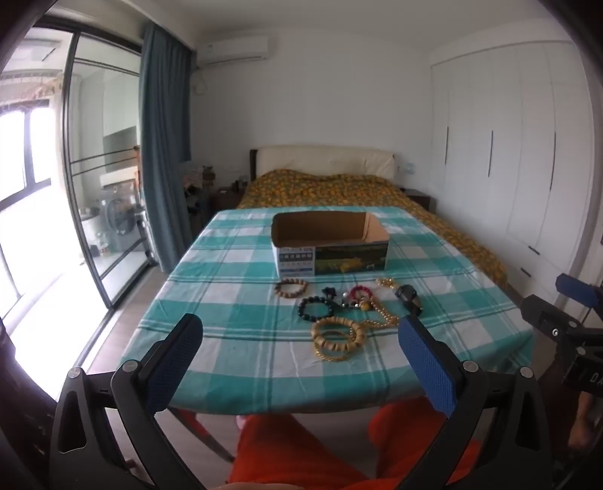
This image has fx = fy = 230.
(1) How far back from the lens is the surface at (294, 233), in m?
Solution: 0.708 meters
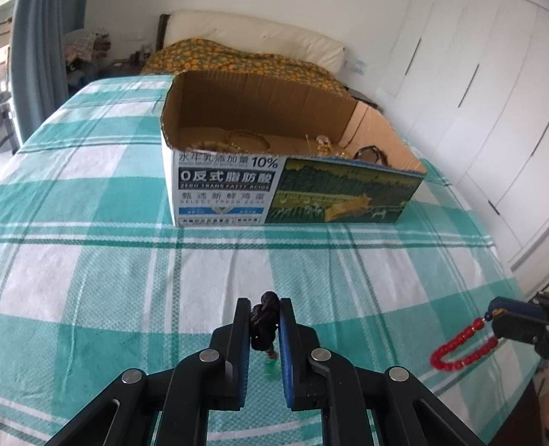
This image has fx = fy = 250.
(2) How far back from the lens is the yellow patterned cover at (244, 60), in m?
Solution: 1.735 meters
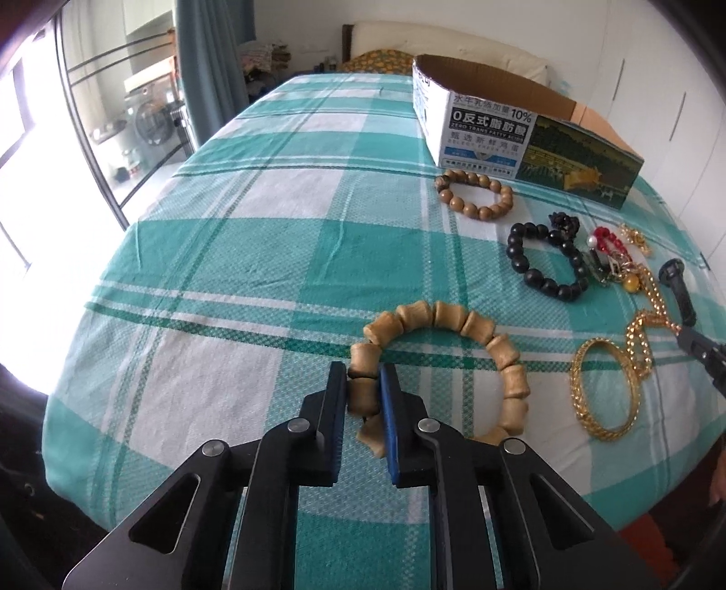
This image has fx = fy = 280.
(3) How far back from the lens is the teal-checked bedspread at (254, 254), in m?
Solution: 0.169 meters
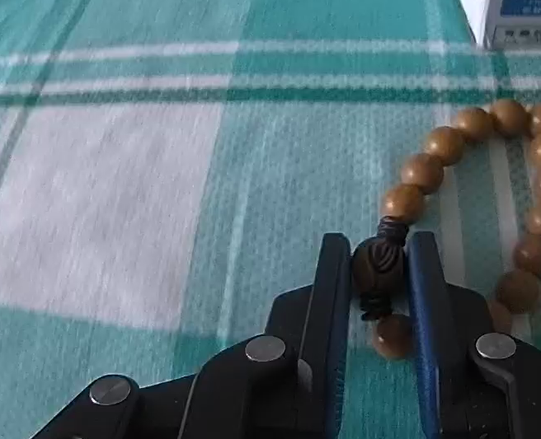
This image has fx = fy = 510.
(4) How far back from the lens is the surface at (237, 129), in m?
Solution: 0.155 meters
